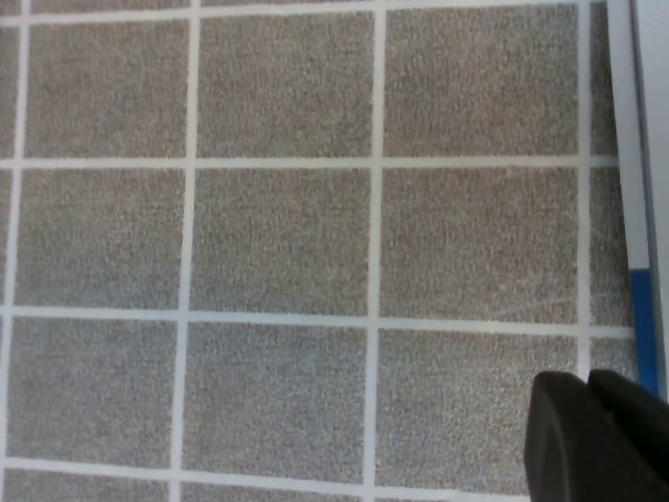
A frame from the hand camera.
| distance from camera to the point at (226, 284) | 15.6 cm |
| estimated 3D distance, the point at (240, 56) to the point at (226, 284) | 5.9 cm |
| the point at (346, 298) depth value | 15.1 cm |
